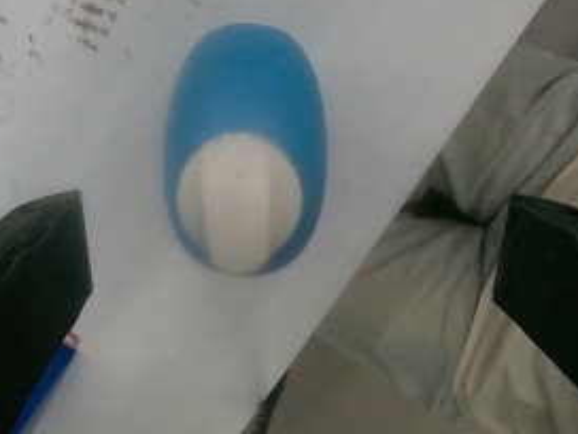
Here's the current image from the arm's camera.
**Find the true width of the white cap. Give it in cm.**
3.2 centimeters wide.

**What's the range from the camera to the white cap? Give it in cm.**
About 11.2 centimeters from the camera.

